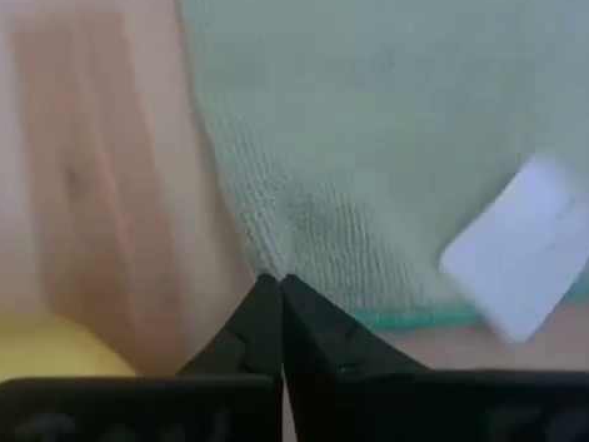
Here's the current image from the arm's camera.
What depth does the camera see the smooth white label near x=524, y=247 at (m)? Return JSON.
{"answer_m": 0.128}
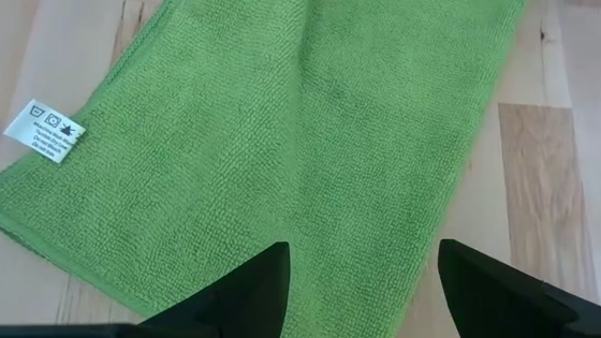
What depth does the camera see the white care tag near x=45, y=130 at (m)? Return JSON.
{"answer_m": 0.171}
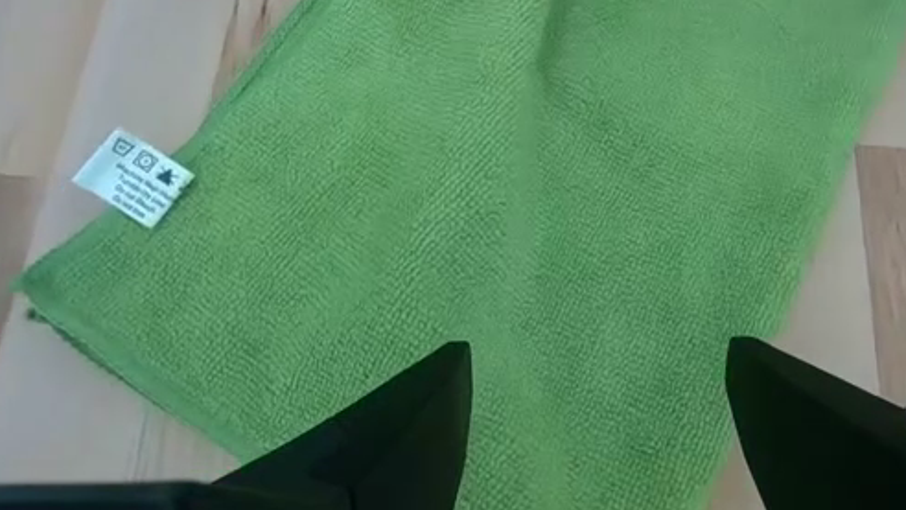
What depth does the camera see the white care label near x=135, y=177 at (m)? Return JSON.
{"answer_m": 0.183}
